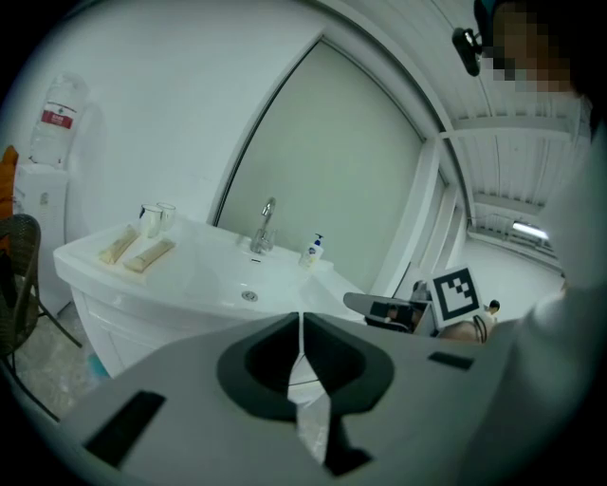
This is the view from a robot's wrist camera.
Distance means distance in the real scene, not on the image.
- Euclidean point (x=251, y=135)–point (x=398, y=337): 95.9 centimeters
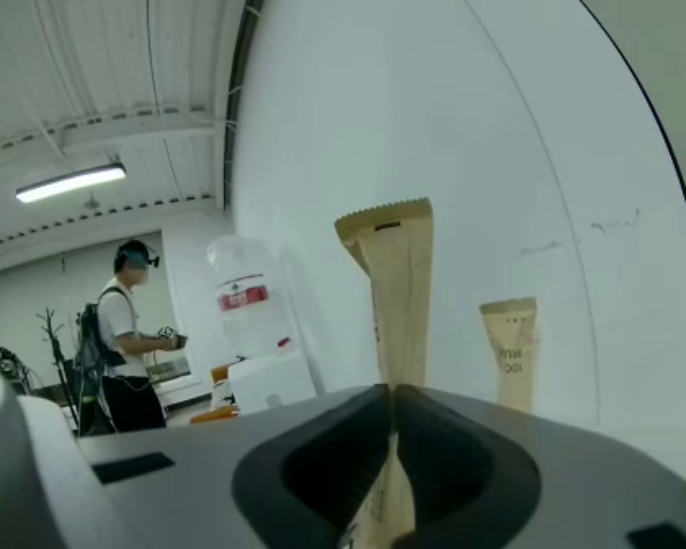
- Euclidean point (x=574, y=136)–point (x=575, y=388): 23.6 centimeters
